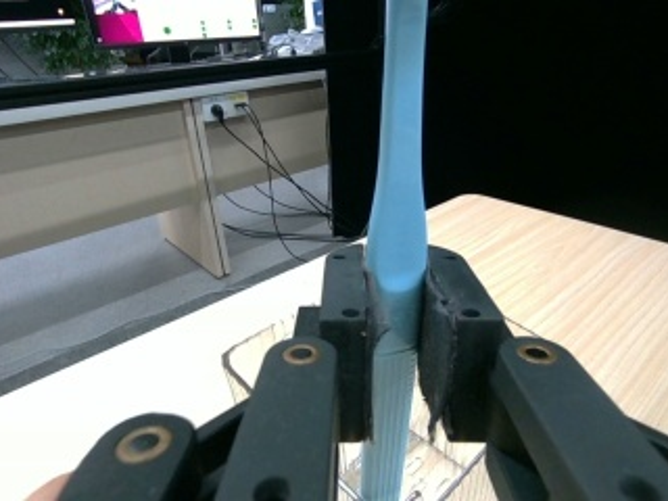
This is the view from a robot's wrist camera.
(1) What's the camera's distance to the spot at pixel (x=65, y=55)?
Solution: About 2.81 m.
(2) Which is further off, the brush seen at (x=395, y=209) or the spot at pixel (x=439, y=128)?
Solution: The spot at pixel (x=439, y=128).
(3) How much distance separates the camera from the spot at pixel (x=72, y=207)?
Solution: About 1.34 m.
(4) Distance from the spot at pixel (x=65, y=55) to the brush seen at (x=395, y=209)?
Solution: About 3.39 m.
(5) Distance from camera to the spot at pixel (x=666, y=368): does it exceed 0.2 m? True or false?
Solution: True.
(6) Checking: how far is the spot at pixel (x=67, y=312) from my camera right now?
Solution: About 1.65 m.
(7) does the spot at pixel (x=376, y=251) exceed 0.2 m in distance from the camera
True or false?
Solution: False.
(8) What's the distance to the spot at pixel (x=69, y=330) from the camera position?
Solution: About 1.55 m.
